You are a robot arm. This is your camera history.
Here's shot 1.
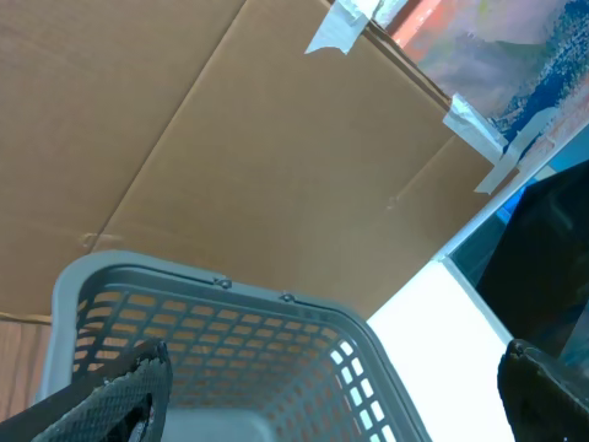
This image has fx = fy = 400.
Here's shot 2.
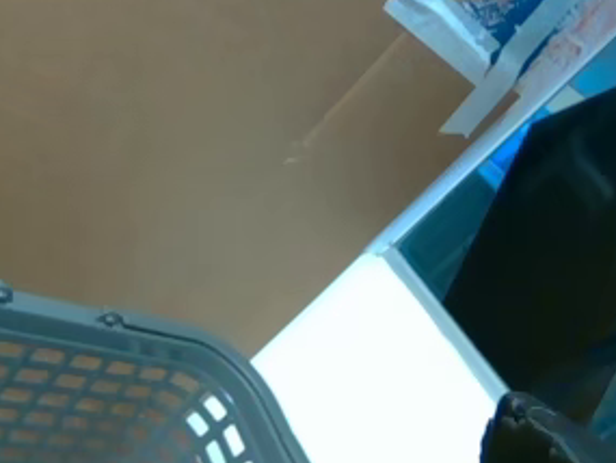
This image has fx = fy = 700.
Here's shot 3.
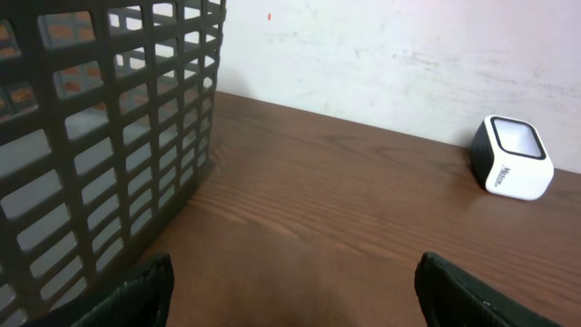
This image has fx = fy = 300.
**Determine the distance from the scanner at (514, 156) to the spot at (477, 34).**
21.5cm.

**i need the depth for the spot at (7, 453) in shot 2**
54.0cm.

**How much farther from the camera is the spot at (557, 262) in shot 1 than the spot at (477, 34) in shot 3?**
19.2cm.

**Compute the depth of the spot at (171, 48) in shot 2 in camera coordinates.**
52.9cm.

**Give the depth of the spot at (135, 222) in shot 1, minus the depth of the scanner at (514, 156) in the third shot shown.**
10.4cm.

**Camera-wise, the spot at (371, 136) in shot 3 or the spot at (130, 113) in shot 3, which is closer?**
The spot at (130, 113) in shot 3.

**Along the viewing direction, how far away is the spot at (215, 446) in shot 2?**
60.5cm.

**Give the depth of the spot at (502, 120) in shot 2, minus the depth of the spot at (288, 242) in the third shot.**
50.8cm.

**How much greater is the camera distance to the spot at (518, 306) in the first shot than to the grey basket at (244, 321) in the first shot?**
18.8cm.

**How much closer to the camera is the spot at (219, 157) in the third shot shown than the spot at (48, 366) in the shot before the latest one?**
7.2cm.

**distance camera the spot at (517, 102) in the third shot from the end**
61.3cm.

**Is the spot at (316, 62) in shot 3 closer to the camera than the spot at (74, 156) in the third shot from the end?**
No.

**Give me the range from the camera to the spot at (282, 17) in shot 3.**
54.6cm.

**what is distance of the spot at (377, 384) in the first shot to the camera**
54.7cm.

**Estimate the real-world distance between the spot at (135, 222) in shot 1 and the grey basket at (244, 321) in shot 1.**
19.1cm.

